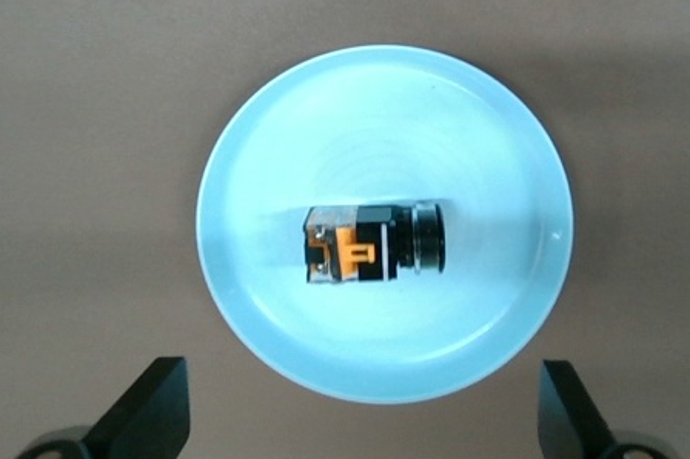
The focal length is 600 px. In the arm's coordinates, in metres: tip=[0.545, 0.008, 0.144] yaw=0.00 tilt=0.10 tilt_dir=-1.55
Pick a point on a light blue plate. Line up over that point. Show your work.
Light blue plate: pixel (362, 125)
Going straight down, the gripper lands at: (377, 256)
Offset right in the image: about -0.007 m
Offset up in the image: about 0.057 m
Image right, in the arm's axes = (cos(yaw), sin(yaw)) = (cos(0.00), sin(0.00)) = (1.000, 0.000)
Image up, in the arm's axes = (-sin(yaw), cos(yaw)) = (0.000, 1.000)
Move = offset right * image right + offset up * image up = -0.007 * (1.000, 0.000) + 0.057 * (0.000, 1.000) = (-0.007, 0.057) m
New position = tip + move = (0.545, 0.008) + (-0.007, 0.057) = (0.538, 0.065) m
Distance to move = sqrt((-0.007)^2 + 0.057^2) = 0.057 m
Already lined up (within 0.02 m)? 0.057 >= 0.02, so no
